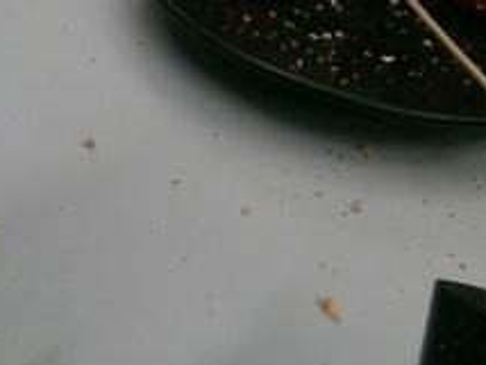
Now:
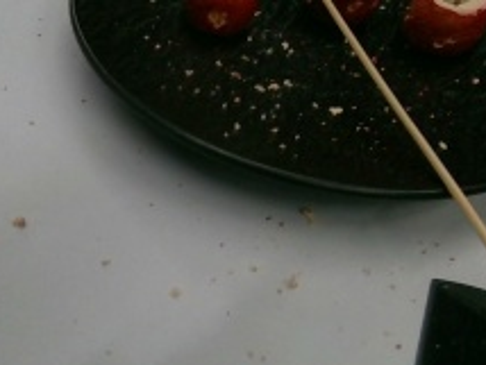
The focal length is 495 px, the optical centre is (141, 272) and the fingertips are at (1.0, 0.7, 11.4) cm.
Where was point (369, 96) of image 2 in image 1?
[417, 49]
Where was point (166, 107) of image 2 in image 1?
[230, 38]
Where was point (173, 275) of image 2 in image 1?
[242, 196]
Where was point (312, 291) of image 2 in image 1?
[375, 215]
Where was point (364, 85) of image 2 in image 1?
[413, 39]
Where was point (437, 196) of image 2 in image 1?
out of view
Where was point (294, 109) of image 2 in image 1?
[348, 56]
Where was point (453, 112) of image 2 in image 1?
out of view
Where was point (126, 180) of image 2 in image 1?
[188, 112]
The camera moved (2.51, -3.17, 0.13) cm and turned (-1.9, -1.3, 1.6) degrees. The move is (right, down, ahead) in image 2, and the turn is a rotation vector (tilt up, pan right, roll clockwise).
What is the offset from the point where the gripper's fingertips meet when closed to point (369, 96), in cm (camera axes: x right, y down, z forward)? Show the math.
In image 1: (417, 49)
Lens distortion: small
With the camera's turn undone = (417, 49) rotated by (1.9, 1.3, -1.6) degrees = (430, 18)
Parallax in y = 18 - 96 = -78 px
Pixels from centre = 18 - 272 = -254 px
Depth = (focal length * move down - pixels from centre * move ahead) / parallax = (495 * (-3.17) - (-254) * 0.13) / (-78) = (-1569.15 - (-33.02)) / (-78) = -1536.13 / (-78) = 19.7 cm
Right of the camera = (x - centre x) * depth / focal length = (369 - 141) * 19.7 / 495 = 9.1 cm
Down from the camera = (y - centre y) * depth / focal length = (96 - 272) * 19.7 / 495 = -7.0 cm
From the fingertips = (right, down, depth) - fingertips = (9.1, -7.0, 19.7) - (1.0, 0.7, 11.4) = (8.1, -7.7, 8.3) cm
Between the fingers? no
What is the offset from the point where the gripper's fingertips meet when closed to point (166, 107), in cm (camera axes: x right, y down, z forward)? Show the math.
In image 1: (230, 38)
Lens distortion: small
With the camera's turn undone = (230, 38) rotated by (1.9, 1.3, -1.6) degrees = (236, 14)
Parallax in y = 14 - 107 = -93 px
Pixels from centre = 14 - 272 = -258 px
Depth = (focal length * move down - pixels from centre * move ahead) / parallax = (495 * (-3.17) - (-258) * 0.13) / (-93) = (-1569.15 - (-33.54)) / (-93) = -1535.61 / (-93) = 16.5 cm
Right of the camera = (x - centre x) * depth / focal length = (166 - 141) * 16.5 / 495 = 0.8 cm
Down from the camera = (y - centre y) * depth / focal length = (107 - 272) * 16.5 / 495 = -5.5 cm
From the fingertips = (right, down, depth) - fingertips = (0.8, -5.5, 16.5) - (1.0, 0.7, 11.4) = (-0.2, -6.2, 5.1) cm
Between the fingers? no
